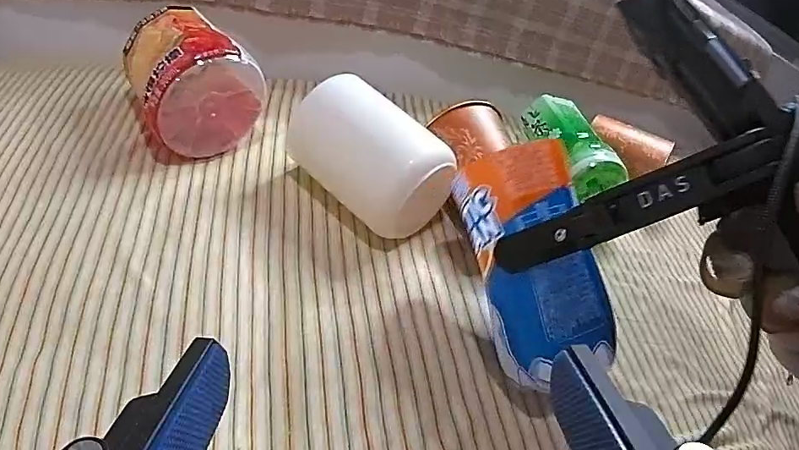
If the arm picks up the green bottle at 595,169 and sets it down on the white cup, is its sideways motion in the image rightward? no
Would a hand coming straight in from the left edge of the frame pass the white cup's horizontal position before reaching the green bottle at 595,169's? yes
